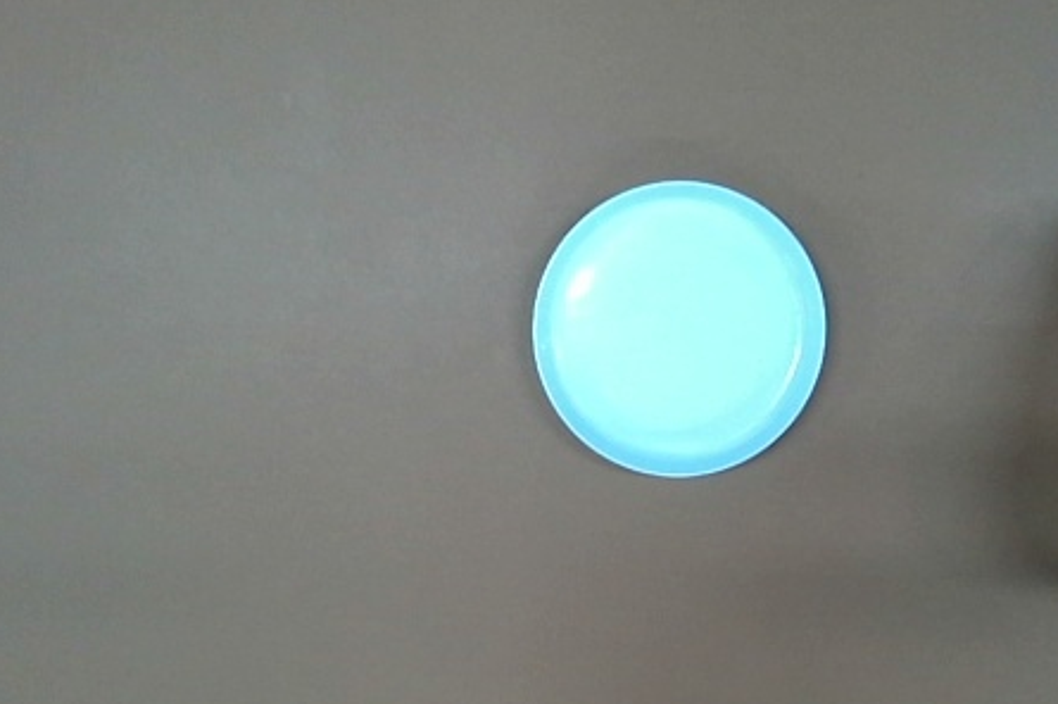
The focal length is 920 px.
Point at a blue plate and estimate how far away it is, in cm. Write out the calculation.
Pixel: (676, 319)
Edge pixels: (678, 181), (678, 476)
Span in pixels = 476 - 181 = 295 px
True span ~ 18.6 cm
Distance from the camera = focal length * true span / span in pixels = 920 * 18.6 / 295 = 58.0 cm
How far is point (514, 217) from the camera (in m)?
0.593
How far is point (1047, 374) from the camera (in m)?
0.601
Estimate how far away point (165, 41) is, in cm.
58.1
